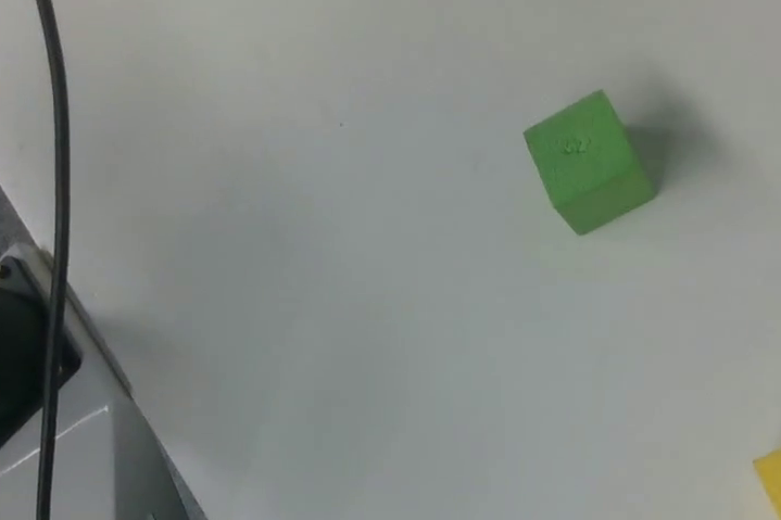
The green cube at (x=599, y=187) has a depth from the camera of 0.372 m.
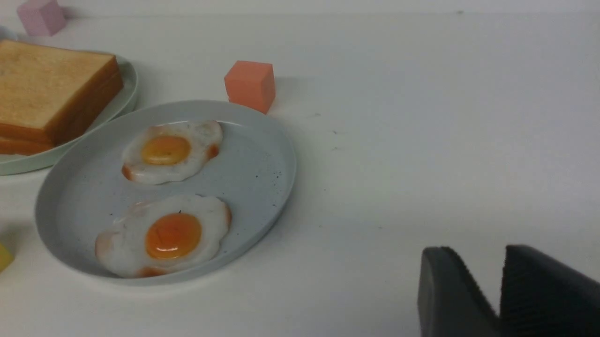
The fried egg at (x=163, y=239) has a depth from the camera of 0.280 m.
